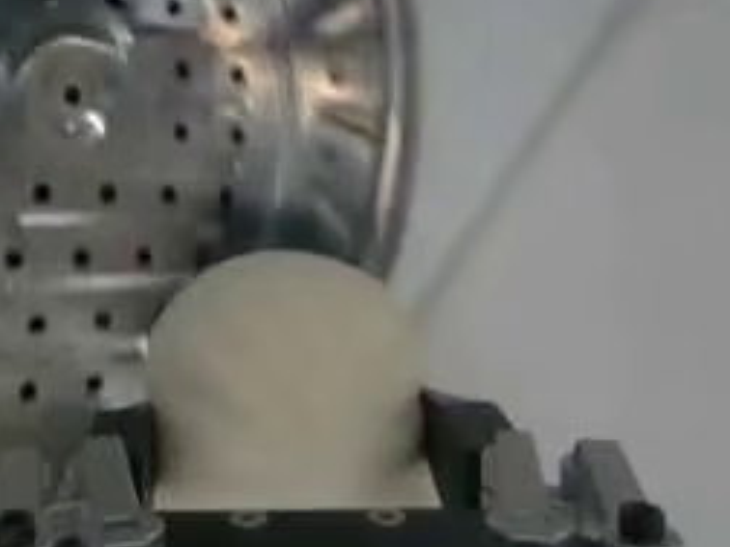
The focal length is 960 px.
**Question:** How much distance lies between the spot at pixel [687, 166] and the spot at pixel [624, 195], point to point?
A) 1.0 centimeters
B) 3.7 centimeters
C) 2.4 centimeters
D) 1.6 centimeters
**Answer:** B)

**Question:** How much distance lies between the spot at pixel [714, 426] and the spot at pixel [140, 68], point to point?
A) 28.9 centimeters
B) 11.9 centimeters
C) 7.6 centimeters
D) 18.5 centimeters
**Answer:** A)

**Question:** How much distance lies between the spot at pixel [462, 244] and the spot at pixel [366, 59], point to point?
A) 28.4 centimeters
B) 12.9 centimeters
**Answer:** A)

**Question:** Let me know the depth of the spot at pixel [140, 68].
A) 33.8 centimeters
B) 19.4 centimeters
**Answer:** A)

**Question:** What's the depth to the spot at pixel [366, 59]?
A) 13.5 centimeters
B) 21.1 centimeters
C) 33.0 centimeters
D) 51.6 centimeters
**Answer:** C)

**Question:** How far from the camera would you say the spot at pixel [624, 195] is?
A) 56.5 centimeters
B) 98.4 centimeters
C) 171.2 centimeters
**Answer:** A)

